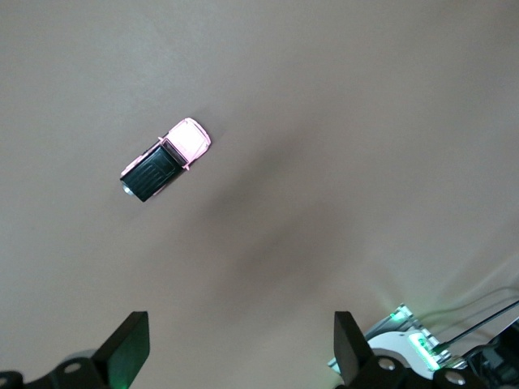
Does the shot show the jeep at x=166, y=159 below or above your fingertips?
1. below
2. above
2
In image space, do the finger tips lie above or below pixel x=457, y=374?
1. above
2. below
1
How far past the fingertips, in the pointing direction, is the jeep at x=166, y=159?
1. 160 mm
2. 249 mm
2
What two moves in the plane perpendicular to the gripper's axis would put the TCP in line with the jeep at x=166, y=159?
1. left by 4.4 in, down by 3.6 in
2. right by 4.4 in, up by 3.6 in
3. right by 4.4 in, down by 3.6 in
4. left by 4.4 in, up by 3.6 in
4
